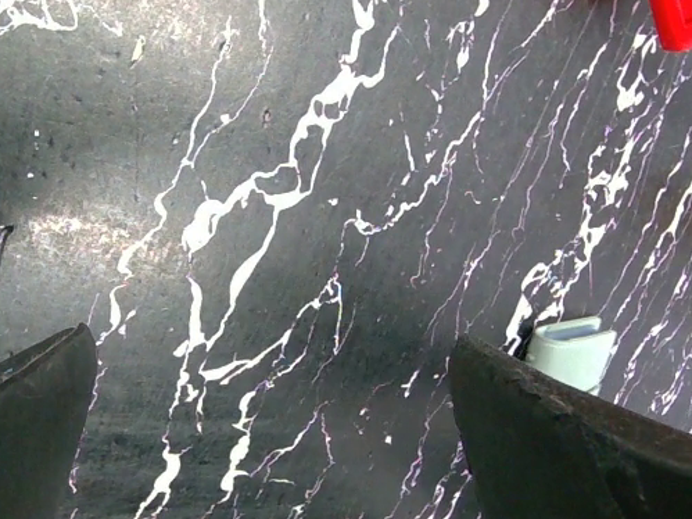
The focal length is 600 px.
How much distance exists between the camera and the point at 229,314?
9.09 inches

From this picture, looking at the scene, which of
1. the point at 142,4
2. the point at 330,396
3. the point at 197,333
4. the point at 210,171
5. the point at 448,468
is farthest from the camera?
the point at 448,468

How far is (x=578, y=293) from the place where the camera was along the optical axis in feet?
1.297

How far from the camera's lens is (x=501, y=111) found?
28.4 centimetres

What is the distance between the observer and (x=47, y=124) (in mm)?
164

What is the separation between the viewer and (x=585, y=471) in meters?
0.086

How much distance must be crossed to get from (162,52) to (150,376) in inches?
4.58

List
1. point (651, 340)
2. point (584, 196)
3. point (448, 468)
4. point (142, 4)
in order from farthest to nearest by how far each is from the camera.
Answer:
point (651, 340) → point (448, 468) → point (584, 196) → point (142, 4)

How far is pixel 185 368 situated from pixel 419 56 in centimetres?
15.3

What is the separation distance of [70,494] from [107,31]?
0.167 meters

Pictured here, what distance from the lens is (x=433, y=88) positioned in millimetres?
252

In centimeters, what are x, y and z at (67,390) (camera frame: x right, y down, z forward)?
(-6.0, 2.8, 12.3)

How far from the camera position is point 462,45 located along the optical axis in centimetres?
25.3

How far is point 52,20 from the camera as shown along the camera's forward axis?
0.509 feet

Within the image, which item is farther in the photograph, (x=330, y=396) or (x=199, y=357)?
(x=330, y=396)

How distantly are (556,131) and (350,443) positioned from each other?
190 millimetres

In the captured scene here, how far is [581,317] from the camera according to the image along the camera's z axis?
16.14 inches

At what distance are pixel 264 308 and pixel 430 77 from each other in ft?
0.380

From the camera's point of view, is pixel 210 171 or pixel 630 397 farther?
pixel 630 397

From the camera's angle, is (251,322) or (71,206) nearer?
(71,206)

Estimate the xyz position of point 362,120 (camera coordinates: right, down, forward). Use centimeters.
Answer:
(0.6, -5.4, 23.5)

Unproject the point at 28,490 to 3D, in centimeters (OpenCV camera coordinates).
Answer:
(-5.8, 4.2, 10.3)

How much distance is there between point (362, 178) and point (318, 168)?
0.91 inches
